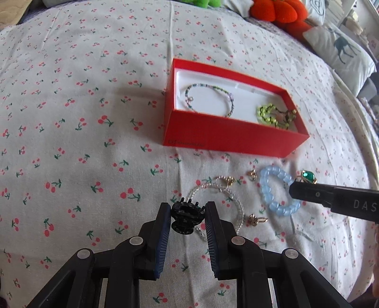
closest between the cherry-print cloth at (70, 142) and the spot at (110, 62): The cherry-print cloth at (70, 142)
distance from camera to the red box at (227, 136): 180 mm
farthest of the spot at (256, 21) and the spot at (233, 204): The spot at (256, 21)
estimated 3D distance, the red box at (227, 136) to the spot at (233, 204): 73 mm
